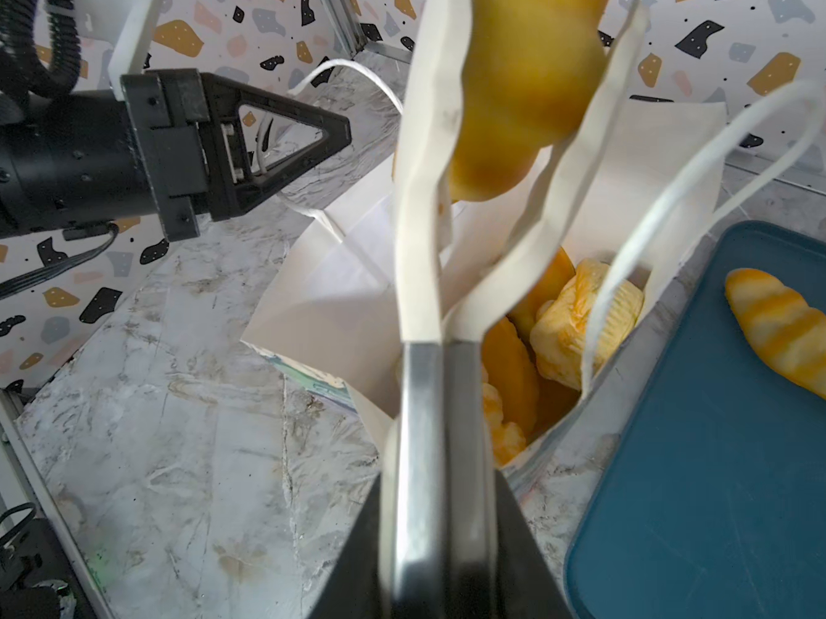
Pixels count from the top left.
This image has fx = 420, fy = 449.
Where's the teal tray @ column 755, row 517 relative to you, gripper frame, all three ways? Don't use digits.
right ten inches, down nine inches, forward five inches

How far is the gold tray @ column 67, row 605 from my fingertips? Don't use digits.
gold tray not found

